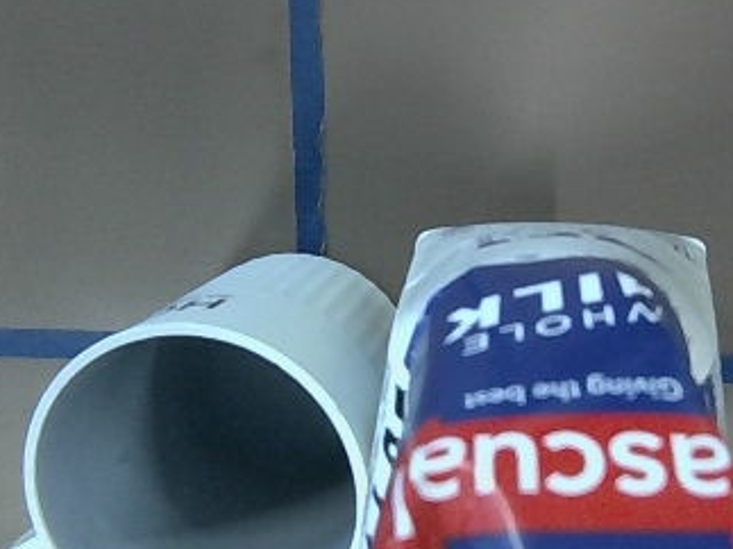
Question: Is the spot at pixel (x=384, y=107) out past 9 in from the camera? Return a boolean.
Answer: True

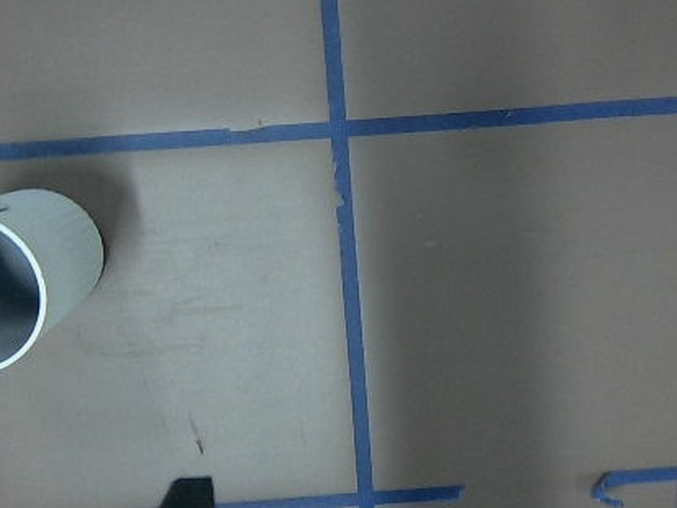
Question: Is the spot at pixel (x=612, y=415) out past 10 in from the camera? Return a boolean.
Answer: True

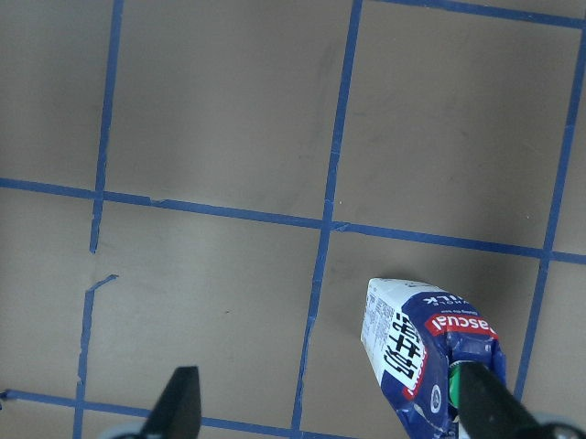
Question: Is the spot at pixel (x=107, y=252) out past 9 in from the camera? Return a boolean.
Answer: True

